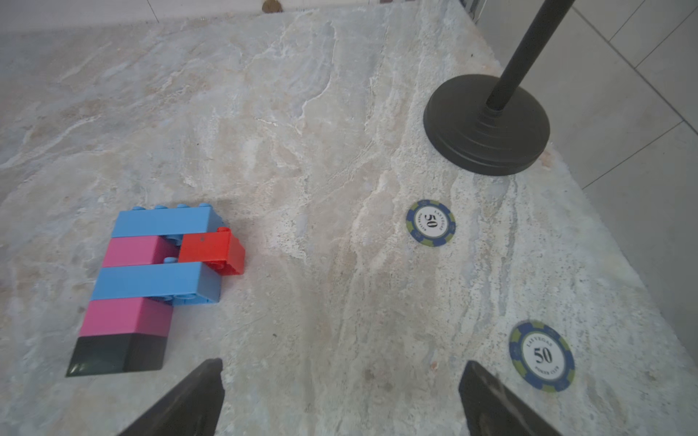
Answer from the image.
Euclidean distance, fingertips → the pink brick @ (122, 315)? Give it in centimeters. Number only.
13.7
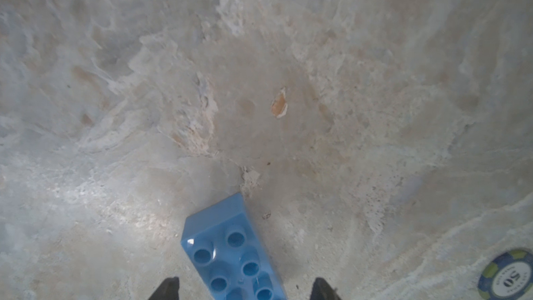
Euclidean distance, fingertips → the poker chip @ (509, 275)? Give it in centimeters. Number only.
18.8
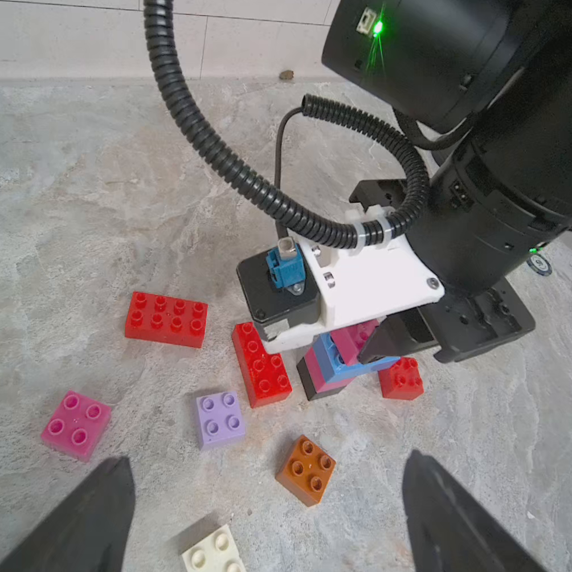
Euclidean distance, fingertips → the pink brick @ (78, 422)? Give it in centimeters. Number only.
20.5
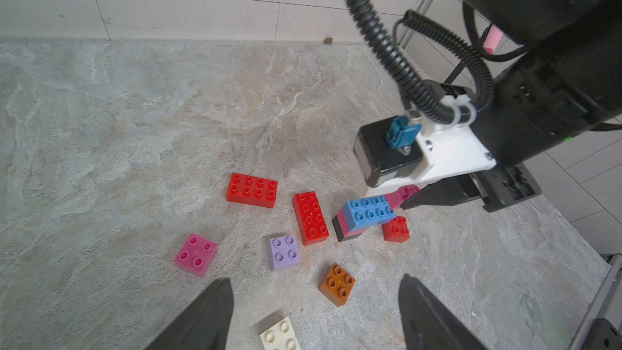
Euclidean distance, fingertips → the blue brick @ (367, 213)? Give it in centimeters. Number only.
20.7
